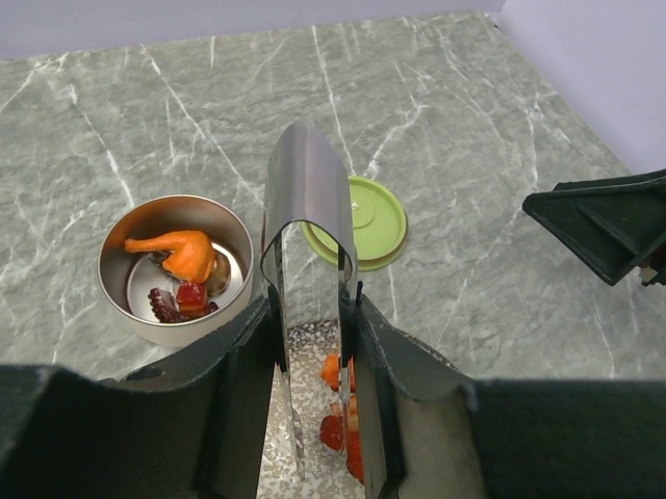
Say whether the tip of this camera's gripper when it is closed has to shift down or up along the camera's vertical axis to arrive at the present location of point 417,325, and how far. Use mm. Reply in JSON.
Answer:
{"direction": "down", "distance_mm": 53}

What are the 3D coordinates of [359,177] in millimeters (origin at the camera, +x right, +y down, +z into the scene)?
(31, -83, 450)

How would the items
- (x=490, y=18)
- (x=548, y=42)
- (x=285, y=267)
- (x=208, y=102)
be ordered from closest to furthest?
(x=285, y=267)
(x=208, y=102)
(x=548, y=42)
(x=490, y=18)

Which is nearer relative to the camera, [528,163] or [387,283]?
[387,283]

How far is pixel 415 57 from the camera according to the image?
60.8 cm

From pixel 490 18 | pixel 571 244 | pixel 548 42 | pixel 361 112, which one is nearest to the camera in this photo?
pixel 571 244

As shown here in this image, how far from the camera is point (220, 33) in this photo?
55.0 centimetres

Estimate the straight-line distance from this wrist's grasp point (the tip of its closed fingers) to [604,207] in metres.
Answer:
0.216

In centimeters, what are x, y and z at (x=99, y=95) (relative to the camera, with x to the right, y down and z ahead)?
(-26.5, -17.9, 46.0)

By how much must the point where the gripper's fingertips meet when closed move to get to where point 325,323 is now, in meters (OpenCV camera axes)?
(0.000, 0.045, 0.207)

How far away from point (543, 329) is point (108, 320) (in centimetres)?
41.4

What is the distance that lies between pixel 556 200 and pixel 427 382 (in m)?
0.255

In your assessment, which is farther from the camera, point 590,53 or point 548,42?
point 548,42

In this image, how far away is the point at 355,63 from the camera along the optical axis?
0.573m

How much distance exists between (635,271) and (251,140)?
0.478 meters

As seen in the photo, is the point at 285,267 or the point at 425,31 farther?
the point at 425,31

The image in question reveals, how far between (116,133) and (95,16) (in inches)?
6.14

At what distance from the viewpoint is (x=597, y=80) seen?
0.624 m

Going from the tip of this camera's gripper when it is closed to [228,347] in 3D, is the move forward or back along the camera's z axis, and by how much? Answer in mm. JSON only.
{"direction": "back", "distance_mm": 58}

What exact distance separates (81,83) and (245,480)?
0.518 m

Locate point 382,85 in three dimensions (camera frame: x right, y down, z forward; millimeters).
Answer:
(70, -230, 561)

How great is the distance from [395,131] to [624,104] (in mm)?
369

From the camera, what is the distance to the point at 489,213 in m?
0.481

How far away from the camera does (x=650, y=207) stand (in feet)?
0.798

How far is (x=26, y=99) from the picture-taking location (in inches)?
17.28

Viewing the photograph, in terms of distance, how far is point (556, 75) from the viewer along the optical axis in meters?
0.678

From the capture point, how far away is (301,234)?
1.373 ft
